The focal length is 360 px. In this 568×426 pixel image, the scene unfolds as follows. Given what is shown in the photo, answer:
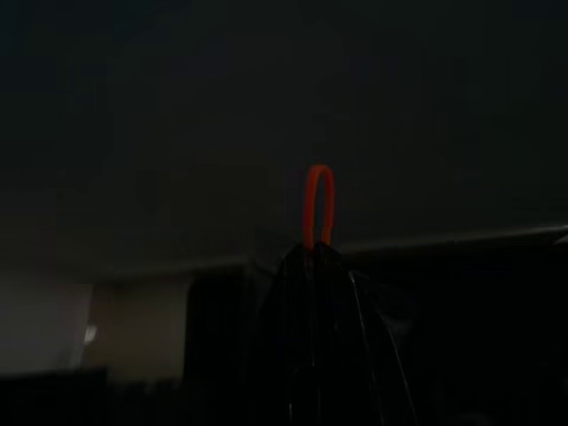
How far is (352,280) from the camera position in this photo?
0.088m

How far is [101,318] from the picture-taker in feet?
2.611

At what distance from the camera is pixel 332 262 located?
0.095m

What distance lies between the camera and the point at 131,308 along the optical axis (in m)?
0.792

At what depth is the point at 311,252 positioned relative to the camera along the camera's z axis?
0.106 meters

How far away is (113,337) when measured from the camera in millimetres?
782
